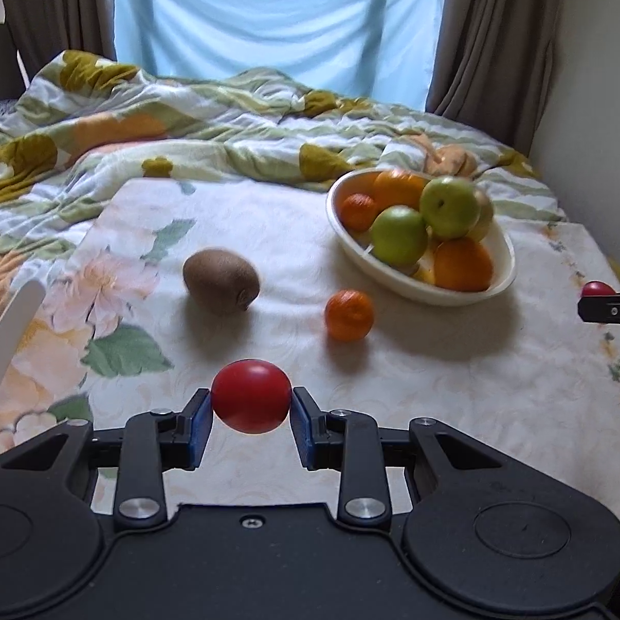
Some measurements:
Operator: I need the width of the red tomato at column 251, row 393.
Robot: The estimated width of the red tomato at column 251, row 393 is 2.8 centimeters.
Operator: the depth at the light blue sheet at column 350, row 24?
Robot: Looking through the camera, the light blue sheet at column 350, row 24 is about 114.3 centimeters away.
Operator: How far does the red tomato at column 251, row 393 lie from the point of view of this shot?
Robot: From the lens, the red tomato at column 251, row 393 is about 13.0 centimeters away.
